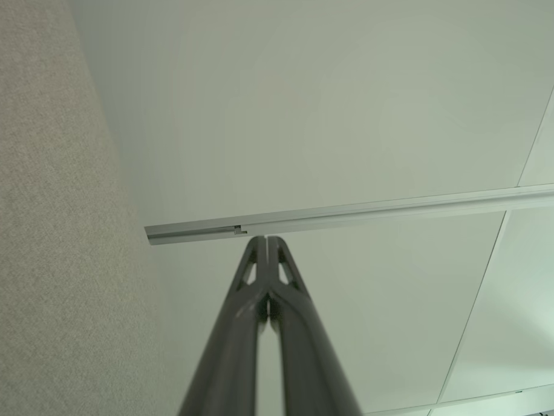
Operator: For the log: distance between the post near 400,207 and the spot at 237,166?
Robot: 0.440 m
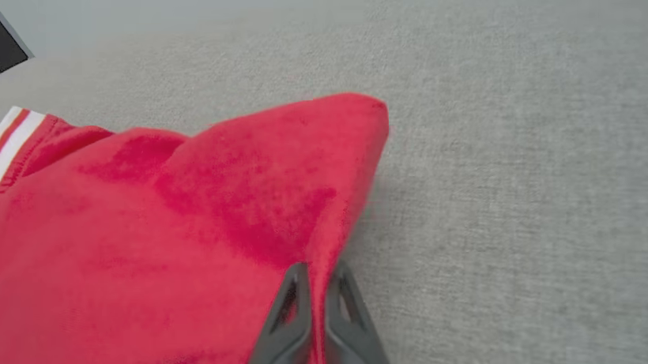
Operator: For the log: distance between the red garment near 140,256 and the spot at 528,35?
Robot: 0.216 m
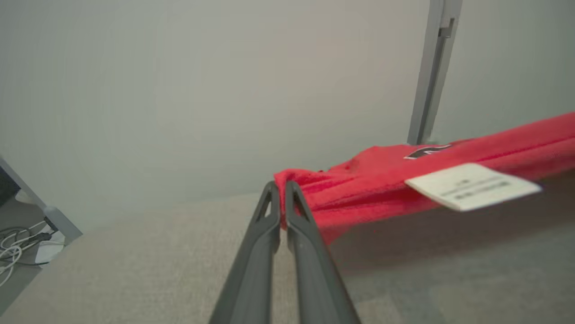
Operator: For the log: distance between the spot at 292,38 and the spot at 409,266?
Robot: 0.400 m
